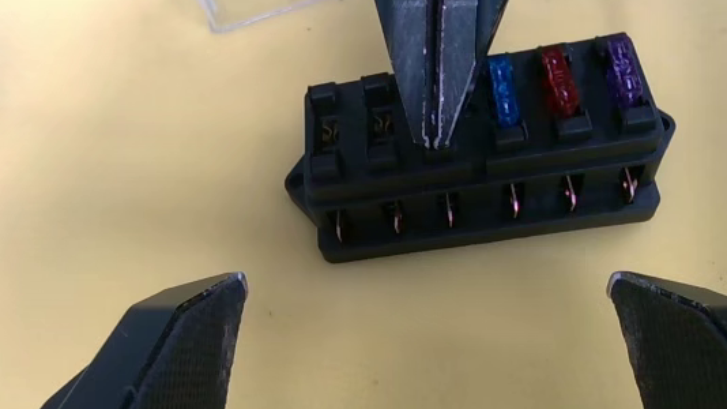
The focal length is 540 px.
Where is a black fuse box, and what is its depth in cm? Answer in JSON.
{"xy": [558, 171], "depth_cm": 13.5}
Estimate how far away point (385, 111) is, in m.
0.143
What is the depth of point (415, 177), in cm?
13.5
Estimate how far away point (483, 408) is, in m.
0.135
